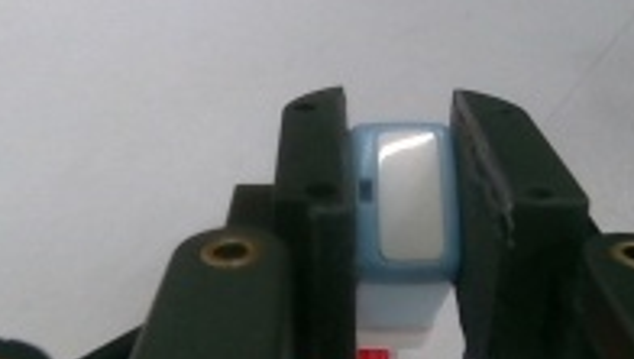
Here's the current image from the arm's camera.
nearest pick (the spot at (483,237), the spot at (101,260)): spot at (483,237)
the spot at (143,305) depth estimate (mm): 237
measured depth of the spot at (350,4) (mm): 372
camera depth of the spot at (124,218) (mm): 261
